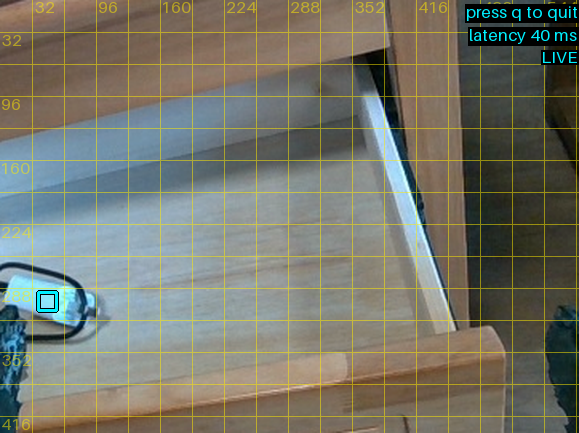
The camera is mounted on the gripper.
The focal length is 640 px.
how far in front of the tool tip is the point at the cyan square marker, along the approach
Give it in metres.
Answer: Approximately 0.238 meters
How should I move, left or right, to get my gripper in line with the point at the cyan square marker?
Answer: Left
